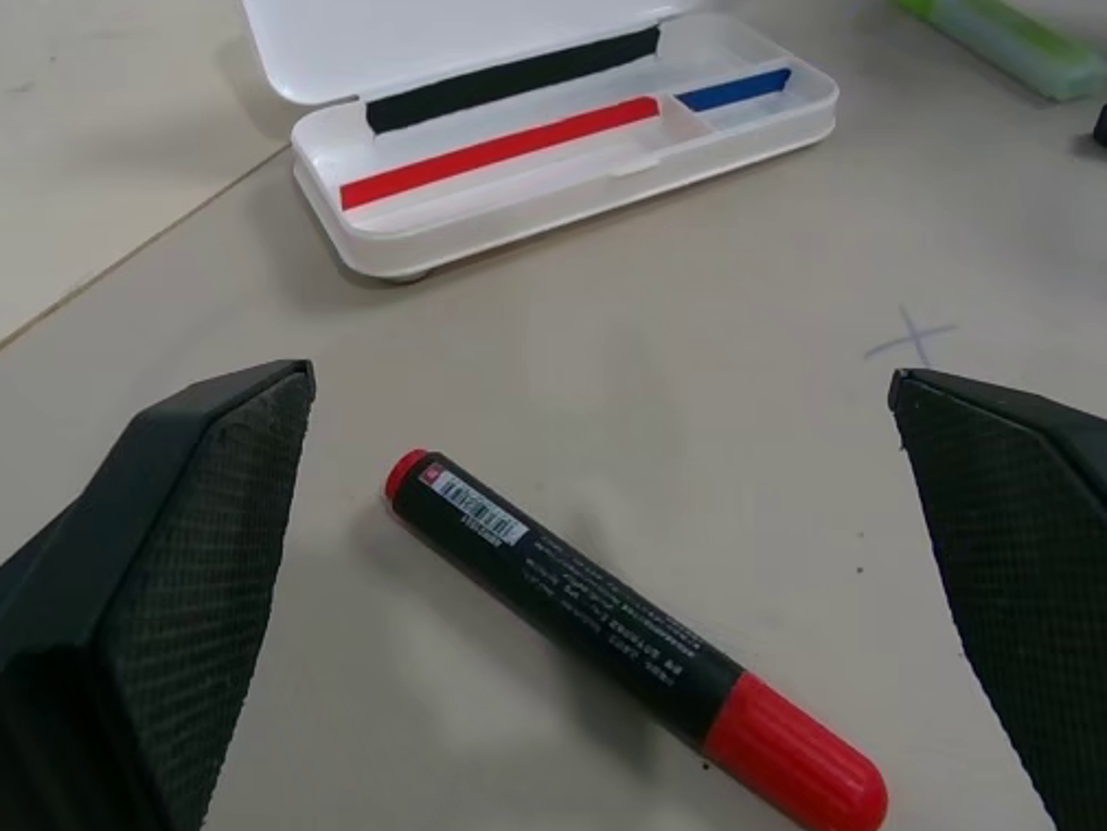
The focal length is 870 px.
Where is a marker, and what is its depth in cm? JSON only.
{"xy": [720, 709], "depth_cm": 16.5}
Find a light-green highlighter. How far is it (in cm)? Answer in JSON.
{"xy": [1062, 69], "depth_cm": 33.9}
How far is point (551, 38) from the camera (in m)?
0.348
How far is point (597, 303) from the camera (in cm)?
26.5
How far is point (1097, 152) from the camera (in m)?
0.318
